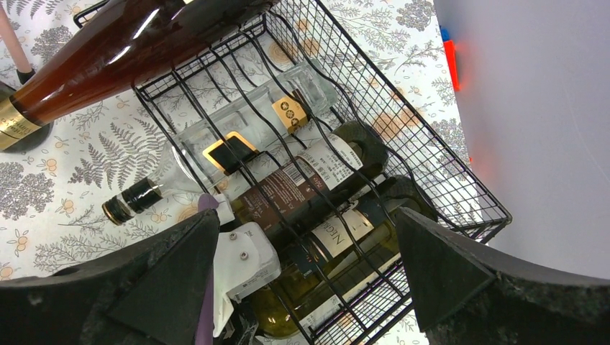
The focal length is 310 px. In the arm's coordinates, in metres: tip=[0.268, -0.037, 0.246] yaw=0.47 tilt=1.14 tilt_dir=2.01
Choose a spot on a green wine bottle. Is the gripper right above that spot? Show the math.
Green wine bottle: at (301, 287)
Where the gripper would land: (297, 237)
Offset right in the picture: about 0.005 m
Offset up in the picture: about -0.048 m
Picture right, in the arm's axes = (cos(yaw), sin(yaw)) = (cos(0.47), sin(0.47)) = (0.892, 0.453)
Picture up, in the arm's axes = (-sin(yaw), cos(yaw)) = (-0.453, 0.892)
Move = offset right * picture right + offset up * picture up = 0.005 * (0.892, 0.453) + (-0.048) * (-0.453, 0.892) = (0.026, -0.041) m
Target = tip + move = (0.268, -0.037) + (0.026, -0.041) = (0.294, -0.078) m
Distance to move = sqrt(0.026^2 + (-0.041)^2) = 0.049 m
Lined up (within 0.02 m)? 0.049 >= 0.02, so no
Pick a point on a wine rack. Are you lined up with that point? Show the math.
Wine rack: at (443, 185)
Where the gripper would land: (297, 237)
Offset right in the picture: about 0.199 m
Offset up in the picture: about 0.074 m
Picture right, in the arm's axes = (cos(yaw), sin(yaw)) = (cos(0.47), sin(0.47)) = (0.892, 0.453)
Picture up, in the arm's axes = (-sin(yaw), cos(yaw)) = (-0.453, 0.892)
Move = offset right * picture right + offset up * picture up = 0.199 * (0.892, 0.453) + 0.074 * (-0.453, 0.892) = (0.144, 0.156) m
Target = tip + move = (0.268, -0.037) + (0.144, 0.156) = (0.412, 0.119) m
Distance to move = sqrt(0.144^2 + 0.156^2) = 0.212 m
Lined up (within 0.02 m)? 0.212 >= 0.02, so no
